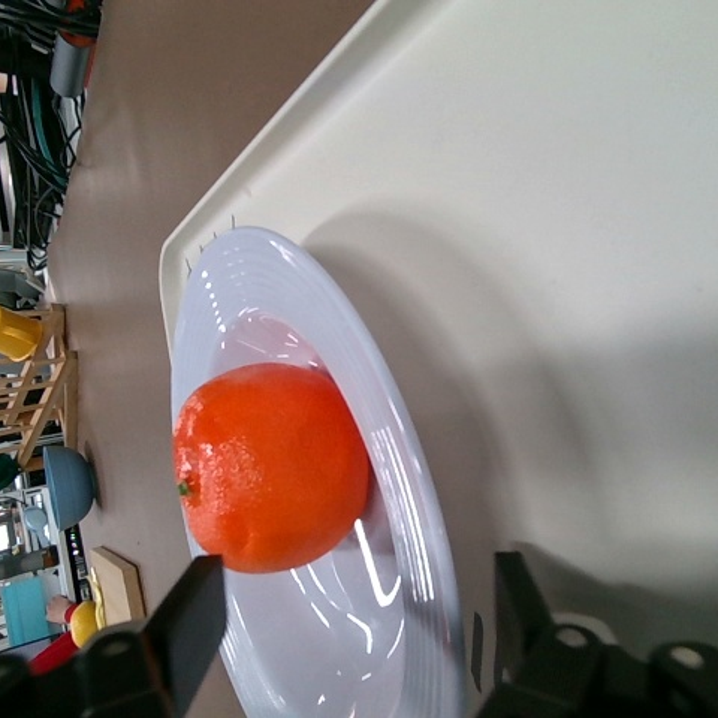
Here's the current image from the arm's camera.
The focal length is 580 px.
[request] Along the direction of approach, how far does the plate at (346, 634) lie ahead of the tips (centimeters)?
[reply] 6.9 centimeters
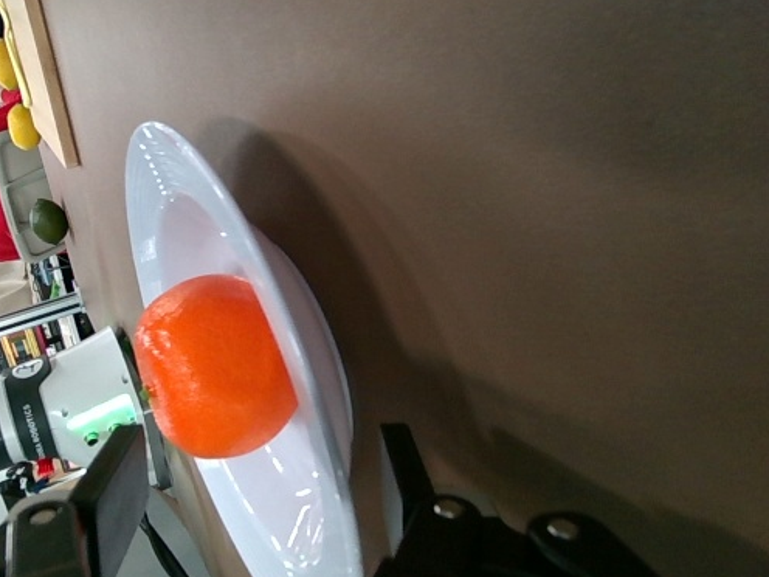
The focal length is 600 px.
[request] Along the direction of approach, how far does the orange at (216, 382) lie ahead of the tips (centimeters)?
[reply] 3.0 centimeters
